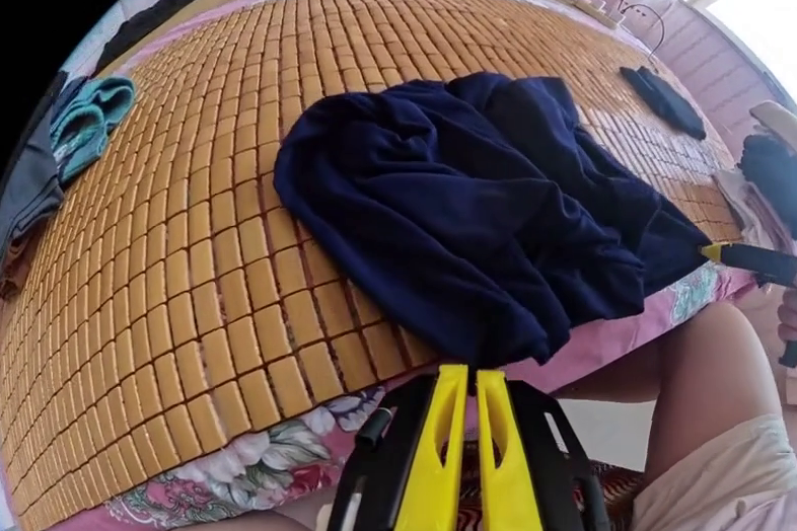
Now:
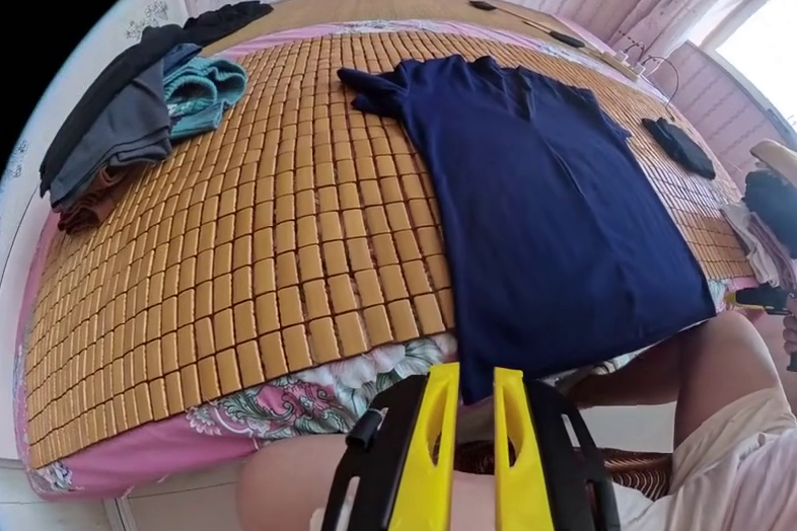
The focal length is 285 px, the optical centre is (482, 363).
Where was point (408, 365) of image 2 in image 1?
[278, 450]
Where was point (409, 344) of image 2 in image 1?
[272, 424]
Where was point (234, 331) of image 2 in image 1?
[113, 421]
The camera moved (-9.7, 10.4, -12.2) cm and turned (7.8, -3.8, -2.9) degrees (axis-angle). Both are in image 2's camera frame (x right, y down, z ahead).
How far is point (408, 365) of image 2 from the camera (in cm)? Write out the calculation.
In image 1: (278, 450)
Lens distortion: too large to triangulate
Estimated depth: about 35.1 cm
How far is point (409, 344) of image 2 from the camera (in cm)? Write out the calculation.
In image 1: (272, 424)
Lens distortion: too large to triangulate
Estimated depth: about 35.0 cm
